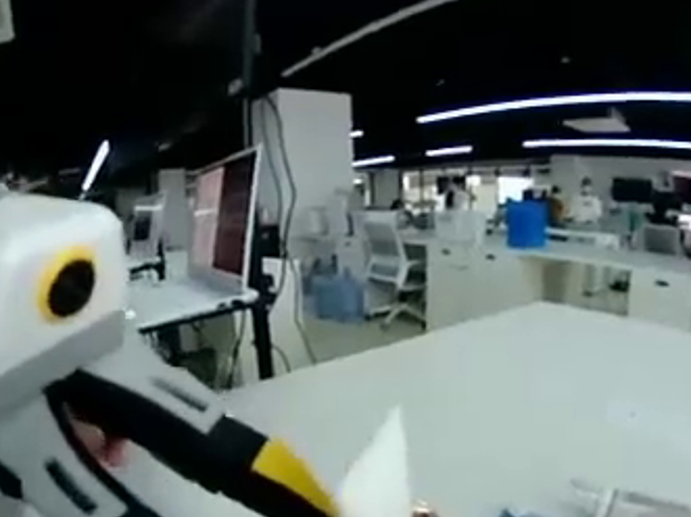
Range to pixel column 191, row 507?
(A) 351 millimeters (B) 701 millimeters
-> A
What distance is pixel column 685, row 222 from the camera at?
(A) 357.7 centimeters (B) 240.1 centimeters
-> A
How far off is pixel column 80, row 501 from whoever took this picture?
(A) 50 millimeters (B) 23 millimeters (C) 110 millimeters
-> C
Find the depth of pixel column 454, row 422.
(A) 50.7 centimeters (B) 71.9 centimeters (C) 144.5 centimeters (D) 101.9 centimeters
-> A
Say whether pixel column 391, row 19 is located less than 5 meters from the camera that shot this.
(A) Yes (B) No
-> A
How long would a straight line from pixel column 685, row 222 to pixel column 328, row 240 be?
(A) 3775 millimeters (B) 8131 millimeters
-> A
